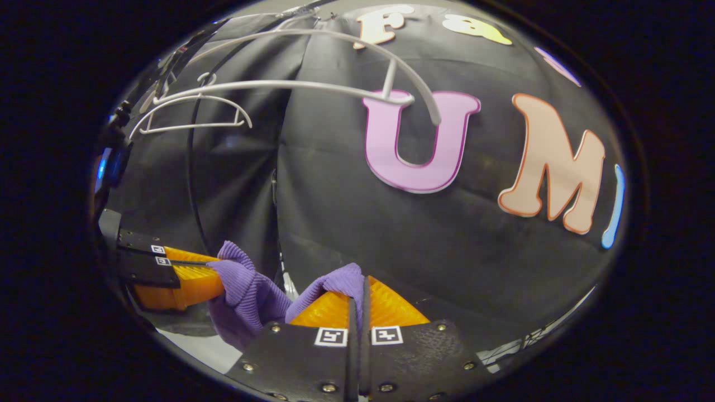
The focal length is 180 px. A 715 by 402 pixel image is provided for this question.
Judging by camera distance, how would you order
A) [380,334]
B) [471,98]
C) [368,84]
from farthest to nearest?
[368,84], [471,98], [380,334]

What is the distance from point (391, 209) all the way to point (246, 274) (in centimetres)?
38.9

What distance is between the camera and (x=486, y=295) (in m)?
0.341

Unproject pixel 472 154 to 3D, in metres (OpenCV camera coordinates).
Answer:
(0.250, -0.126, 0.319)

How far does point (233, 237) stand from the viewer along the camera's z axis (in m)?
0.566

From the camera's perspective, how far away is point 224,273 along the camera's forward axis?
11.5cm

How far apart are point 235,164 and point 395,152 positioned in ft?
1.767

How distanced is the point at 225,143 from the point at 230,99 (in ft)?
0.594

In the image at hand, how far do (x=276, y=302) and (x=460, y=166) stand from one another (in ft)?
1.390

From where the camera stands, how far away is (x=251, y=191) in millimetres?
610

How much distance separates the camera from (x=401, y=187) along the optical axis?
43.5 centimetres

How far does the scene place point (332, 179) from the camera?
0.546 meters

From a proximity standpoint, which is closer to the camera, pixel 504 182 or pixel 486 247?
pixel 504 182

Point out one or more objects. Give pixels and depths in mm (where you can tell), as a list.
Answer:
- purple garment (246, 290): 116 mm
- white hanger (280, 84)

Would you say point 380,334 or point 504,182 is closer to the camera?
point 380,334

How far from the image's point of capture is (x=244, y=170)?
21.78 inches

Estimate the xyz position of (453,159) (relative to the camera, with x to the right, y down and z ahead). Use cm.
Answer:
(21.4, -11.6, 35.0)

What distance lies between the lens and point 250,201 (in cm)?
61.6
